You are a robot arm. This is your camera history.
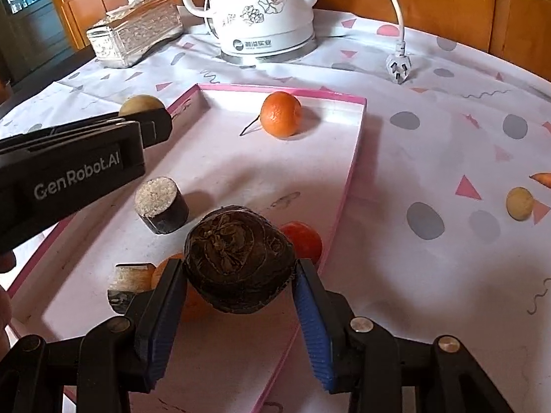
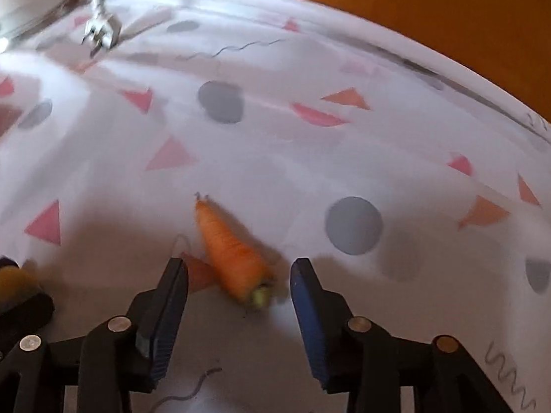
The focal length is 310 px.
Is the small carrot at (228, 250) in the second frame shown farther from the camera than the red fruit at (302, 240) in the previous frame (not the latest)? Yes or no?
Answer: No.
